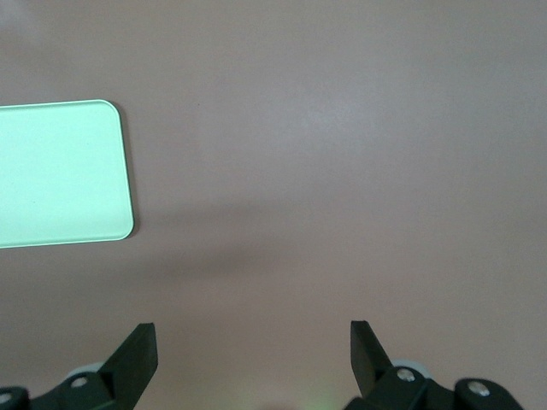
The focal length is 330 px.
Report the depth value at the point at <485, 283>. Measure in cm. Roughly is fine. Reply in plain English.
Depth: 67 cm.
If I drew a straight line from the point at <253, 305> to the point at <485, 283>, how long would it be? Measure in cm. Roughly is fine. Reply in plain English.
It's about 48 cm.
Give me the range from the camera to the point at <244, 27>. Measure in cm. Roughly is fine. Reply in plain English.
Somewhere near 59 cm.
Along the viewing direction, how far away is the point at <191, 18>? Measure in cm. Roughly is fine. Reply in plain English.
Estimated at 59 cm.
